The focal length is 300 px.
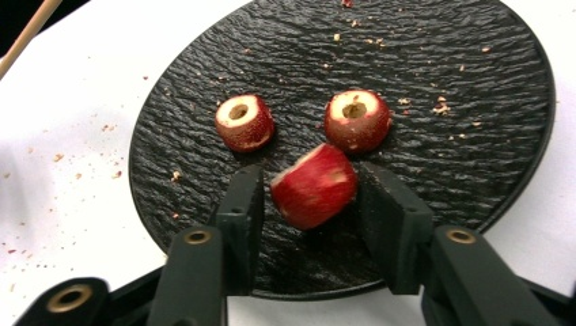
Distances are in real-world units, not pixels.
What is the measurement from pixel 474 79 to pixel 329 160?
0.091 m

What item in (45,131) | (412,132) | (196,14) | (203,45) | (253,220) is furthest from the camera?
(196,14)

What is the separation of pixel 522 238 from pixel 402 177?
48mm

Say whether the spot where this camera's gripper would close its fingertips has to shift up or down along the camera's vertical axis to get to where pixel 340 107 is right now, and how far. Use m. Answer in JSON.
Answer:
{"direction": "up", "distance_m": 0.031}

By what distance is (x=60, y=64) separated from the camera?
0.317 metres

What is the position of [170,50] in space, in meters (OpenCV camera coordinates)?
(-0.104, -0.100, 0.262)

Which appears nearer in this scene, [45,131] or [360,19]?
[360,19]

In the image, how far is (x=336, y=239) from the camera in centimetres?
10.6

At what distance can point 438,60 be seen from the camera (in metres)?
0.147

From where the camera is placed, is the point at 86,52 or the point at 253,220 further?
the point at 86,52

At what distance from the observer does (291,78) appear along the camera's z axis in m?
0.180

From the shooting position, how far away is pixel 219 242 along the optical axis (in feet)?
0.208

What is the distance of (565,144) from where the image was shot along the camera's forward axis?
122mm

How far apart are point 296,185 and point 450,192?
60mm

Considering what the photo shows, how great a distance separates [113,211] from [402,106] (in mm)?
176

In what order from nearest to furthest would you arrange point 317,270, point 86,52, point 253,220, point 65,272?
point 253,220 → point 317,270 → point 65,272 → point 86,52

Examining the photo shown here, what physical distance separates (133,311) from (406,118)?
0.128m

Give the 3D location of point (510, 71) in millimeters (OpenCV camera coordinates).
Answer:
(95, -39, 124)

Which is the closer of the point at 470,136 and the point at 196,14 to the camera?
the point at 470,136

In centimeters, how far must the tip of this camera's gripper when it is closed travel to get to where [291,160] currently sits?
3.6

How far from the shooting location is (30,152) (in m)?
0.243

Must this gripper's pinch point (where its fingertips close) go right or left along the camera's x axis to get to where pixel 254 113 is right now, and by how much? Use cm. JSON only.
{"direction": "left", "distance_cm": 2.5}

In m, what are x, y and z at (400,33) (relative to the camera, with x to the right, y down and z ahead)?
(0.064, -0.073, 0.167)

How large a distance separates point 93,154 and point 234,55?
127mm

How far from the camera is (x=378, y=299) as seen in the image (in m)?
0.113

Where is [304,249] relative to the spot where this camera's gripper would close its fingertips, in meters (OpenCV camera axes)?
(-0.002, 0.027, 0.001)

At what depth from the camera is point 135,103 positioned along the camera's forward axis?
23.5 cm
